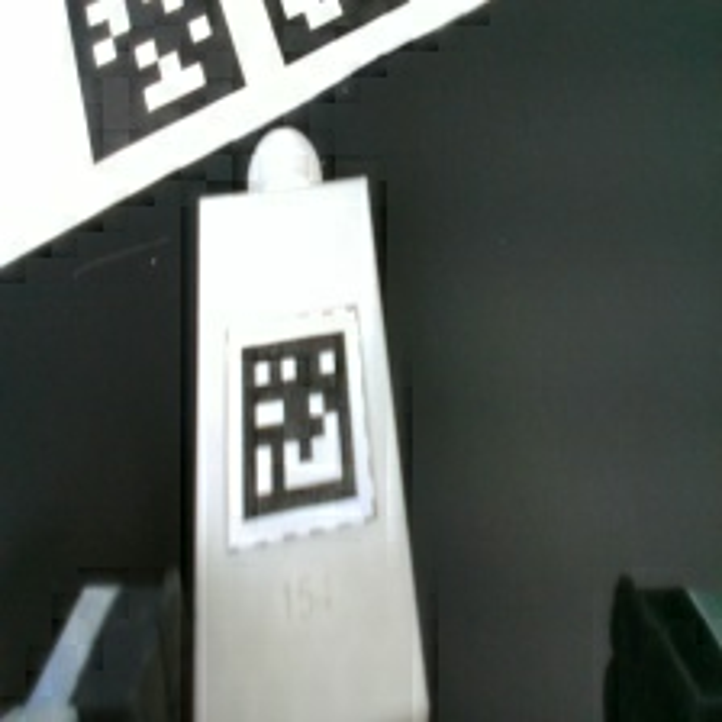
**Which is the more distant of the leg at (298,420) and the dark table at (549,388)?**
dark table

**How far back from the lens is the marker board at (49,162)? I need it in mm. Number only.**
150

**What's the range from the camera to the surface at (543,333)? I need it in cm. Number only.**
14

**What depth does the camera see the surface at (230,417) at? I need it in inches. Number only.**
4

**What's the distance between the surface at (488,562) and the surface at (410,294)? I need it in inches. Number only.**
2

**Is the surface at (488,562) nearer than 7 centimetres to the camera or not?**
No.

